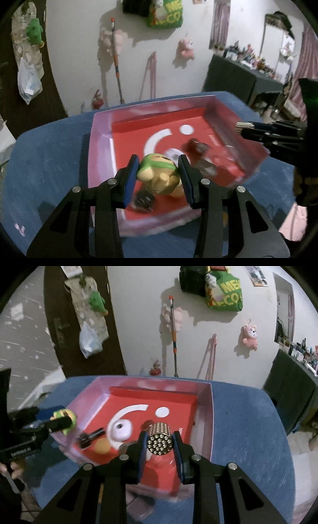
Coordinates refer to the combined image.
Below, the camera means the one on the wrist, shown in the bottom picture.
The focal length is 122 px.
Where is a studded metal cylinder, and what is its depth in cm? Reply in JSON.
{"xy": [159, 439], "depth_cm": 10.8}
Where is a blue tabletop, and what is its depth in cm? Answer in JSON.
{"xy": [244, 425], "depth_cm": 23.4}
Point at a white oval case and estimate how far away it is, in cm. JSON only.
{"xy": [121, 430], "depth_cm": 23.2}
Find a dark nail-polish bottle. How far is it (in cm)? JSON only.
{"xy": [90, 437], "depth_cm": 23.2}
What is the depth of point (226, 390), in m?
0.33
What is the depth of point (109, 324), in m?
1.03
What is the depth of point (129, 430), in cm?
23.9
